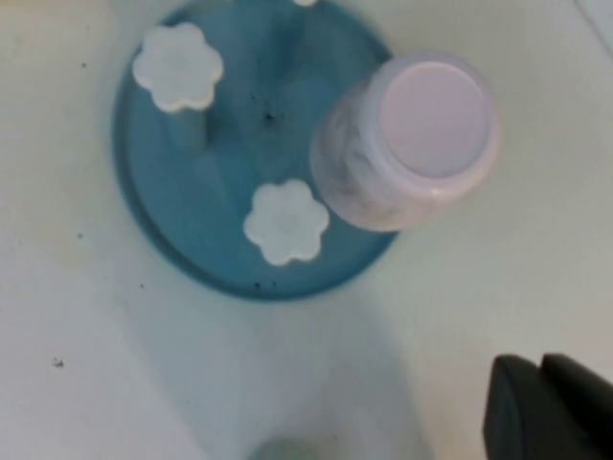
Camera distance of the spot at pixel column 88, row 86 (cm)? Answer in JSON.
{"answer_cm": 35.1}

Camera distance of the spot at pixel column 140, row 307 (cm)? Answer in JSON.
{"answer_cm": 35.2}

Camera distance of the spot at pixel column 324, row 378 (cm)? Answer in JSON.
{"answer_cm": 36.6}

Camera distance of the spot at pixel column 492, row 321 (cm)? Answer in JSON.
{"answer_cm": 37.9}

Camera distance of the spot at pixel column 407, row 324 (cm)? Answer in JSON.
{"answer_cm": 37.3}

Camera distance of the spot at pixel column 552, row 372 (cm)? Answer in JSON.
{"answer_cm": 10.6}

